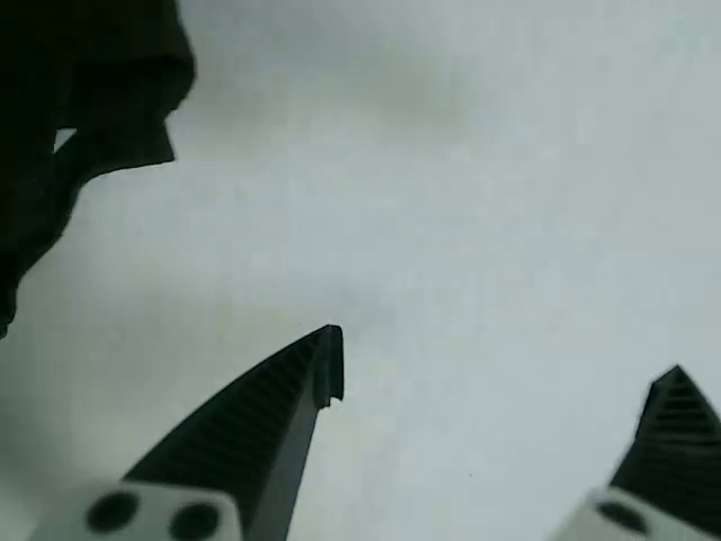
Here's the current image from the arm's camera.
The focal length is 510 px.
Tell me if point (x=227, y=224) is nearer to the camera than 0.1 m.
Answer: no
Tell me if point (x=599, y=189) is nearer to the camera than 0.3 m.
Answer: yes
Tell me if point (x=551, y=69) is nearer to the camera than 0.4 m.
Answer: yes
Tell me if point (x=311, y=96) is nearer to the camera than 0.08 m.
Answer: no
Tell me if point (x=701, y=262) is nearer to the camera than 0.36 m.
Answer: yes
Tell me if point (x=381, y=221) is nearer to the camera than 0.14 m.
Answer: no
